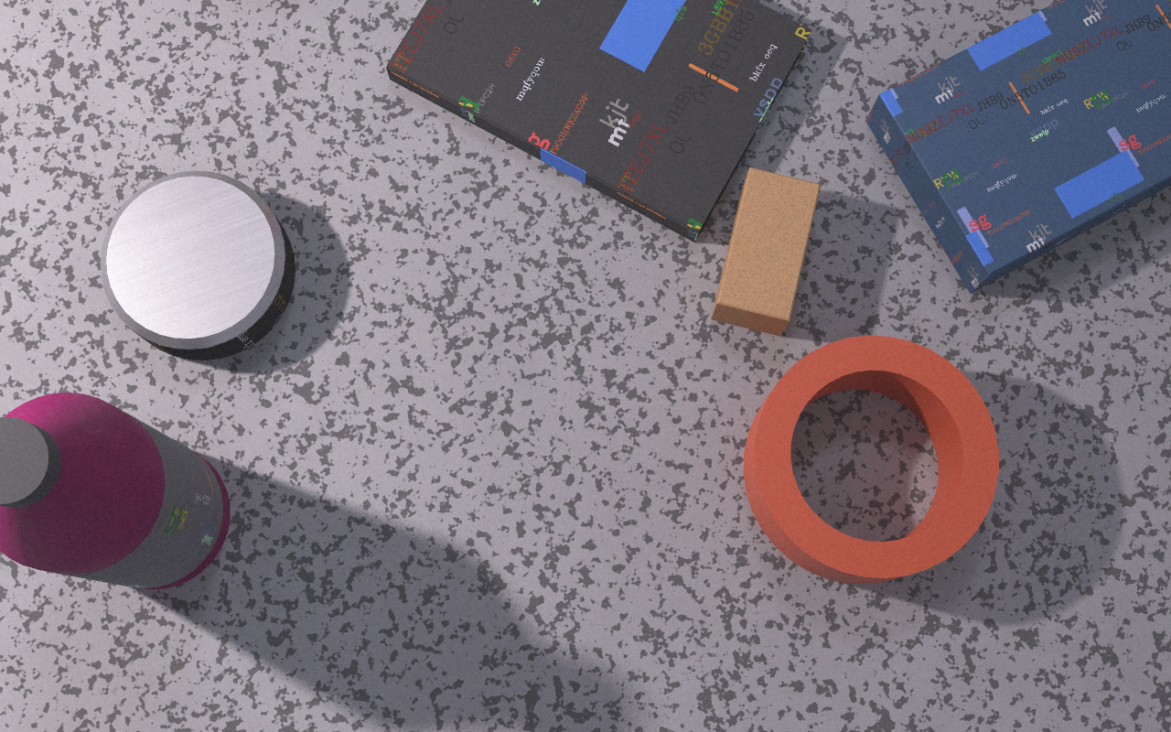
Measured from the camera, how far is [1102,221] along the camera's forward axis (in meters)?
0.748

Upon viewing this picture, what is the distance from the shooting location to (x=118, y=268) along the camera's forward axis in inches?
27.86

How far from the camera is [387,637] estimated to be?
27.98 inches

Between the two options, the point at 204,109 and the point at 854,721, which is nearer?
the point at 854,721

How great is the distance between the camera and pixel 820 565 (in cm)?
68.1

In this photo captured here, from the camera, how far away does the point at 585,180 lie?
0.748 m

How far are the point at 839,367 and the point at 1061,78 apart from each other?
0.179 metres

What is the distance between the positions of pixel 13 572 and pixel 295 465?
13.8cm

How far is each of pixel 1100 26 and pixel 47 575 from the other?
55.6 cm

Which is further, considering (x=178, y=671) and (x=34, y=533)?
(x=178, y=671)

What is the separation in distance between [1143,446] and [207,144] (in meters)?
0.472

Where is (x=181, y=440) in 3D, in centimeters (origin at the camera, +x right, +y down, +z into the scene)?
(-19.0, 3.5, 72.8)

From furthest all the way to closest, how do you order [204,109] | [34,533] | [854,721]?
[204,109] > [854,721] > [34,533]

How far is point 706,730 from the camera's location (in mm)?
704

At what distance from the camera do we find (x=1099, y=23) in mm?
731

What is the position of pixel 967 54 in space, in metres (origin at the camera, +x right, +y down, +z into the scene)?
(0.180, -0.147, 0.728)

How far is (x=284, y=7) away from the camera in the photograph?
2.525 ft

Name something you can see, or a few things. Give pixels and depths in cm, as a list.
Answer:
- can [198,265]: 70.8 cm
- bottle [105,495]: 56.8 cm
